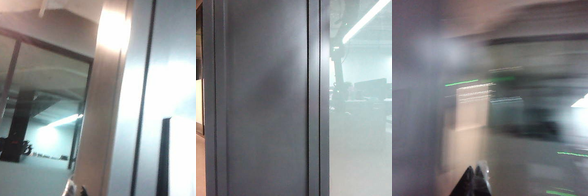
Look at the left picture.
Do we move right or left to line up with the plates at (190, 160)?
Right
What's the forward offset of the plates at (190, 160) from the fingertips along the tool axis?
107 millimeters
